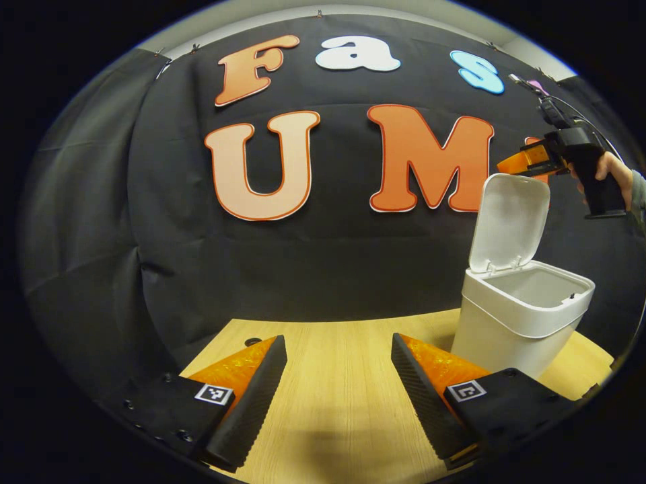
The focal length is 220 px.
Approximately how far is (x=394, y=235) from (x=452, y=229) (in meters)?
0.176

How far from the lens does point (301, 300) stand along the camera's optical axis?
60.2cm

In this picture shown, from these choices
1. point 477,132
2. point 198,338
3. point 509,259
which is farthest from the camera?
point 198,338

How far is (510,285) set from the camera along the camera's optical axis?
1.006 feet

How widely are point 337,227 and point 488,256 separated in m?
0.349

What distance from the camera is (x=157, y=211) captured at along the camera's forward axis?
0.436 meters

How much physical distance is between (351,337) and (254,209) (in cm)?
47.7

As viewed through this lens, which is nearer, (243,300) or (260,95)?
(260,95)

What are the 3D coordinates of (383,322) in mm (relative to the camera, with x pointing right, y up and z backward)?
(190, -289, -619)

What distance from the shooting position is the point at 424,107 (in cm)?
40.9

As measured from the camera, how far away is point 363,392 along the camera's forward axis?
343 millimetres

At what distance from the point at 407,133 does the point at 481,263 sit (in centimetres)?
37.7

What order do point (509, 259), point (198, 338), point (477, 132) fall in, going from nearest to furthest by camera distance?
1. point (509, 259)
2. point (477, 132)
3. point (198, 338)

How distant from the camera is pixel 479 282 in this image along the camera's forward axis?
0.874 ft

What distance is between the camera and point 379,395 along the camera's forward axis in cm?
32.6

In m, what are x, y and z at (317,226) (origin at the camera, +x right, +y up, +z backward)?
(-0.014, 0.042, -0.524)

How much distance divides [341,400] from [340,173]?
1.866 ft

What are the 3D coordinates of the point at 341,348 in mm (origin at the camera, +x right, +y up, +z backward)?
(46, -322, -509)

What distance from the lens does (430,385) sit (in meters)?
0.067

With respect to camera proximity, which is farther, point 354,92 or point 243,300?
point 243,300

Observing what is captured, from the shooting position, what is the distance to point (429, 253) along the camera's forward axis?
1.781ft

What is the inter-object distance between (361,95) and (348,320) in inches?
28.44

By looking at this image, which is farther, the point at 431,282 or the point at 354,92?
the point at 431,282
